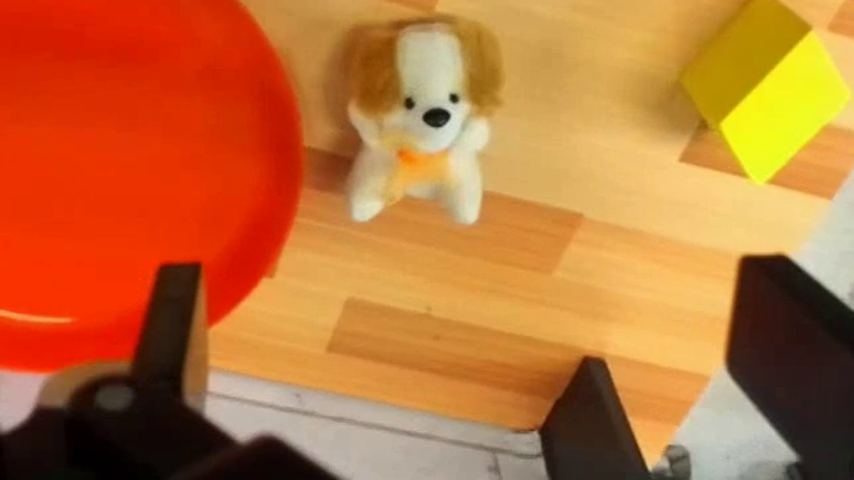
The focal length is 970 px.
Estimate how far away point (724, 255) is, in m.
0.38
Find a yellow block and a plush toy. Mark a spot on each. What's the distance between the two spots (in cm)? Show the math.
Yellow block: at (767, 86), depth ~ 29.6 cm
Plush toy: at (427, 127), depth ~ 32.2 cm
Offset across the image ~ 10.0 cm
Depth offset = 32.2 - 29.6 = 2.6 cm
Total distance = sqrt(offset across the image**2 + depth offset**2) = sqrt(10.0**2 + 2.6**2) = 10.3 cm
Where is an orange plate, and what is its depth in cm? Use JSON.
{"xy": [29, 121], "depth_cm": 33.9}
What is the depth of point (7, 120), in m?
0.34
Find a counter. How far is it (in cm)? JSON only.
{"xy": [588, 25], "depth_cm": 32.8}
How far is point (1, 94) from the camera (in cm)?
33.4
